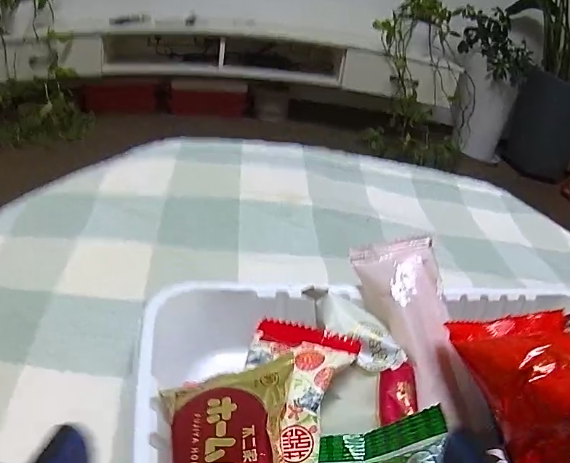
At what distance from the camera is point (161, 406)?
14.3 centimetres

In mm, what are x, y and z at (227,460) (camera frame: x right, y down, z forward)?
(-16, 63, 113)

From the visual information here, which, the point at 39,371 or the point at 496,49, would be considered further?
the point at 496,49

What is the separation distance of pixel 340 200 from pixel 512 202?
0.21 meters

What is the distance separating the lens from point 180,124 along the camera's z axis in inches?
72.56

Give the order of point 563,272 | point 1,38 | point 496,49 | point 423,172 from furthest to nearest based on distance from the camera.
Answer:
point 496,49
point 1,38
point 423,172
point 563,272

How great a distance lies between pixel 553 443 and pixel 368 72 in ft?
6.03

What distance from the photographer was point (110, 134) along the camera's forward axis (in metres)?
1.68

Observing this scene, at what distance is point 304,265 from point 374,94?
70.20 inches

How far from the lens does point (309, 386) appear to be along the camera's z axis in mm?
149

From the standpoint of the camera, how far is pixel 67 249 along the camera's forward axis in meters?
0.26

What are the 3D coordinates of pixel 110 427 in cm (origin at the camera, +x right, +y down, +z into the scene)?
(-7.2, 7.8, 16.1)

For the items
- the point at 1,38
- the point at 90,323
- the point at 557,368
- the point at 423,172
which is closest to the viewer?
the point at 557,368

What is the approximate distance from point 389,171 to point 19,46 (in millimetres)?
1824

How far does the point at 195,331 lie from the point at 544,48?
236.2 centimetres

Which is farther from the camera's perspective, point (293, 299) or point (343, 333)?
point (293, 299)

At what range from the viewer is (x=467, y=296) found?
230 millimetres

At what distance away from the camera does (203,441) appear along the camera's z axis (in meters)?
0.12

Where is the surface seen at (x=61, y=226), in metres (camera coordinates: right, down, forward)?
(-0.148, -0.008, 0.273)

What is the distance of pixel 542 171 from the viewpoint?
200.0 cm

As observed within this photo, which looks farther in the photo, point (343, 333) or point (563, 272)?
point (563, 272)

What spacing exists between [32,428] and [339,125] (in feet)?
6.73

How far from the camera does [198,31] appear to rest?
5.549 feet
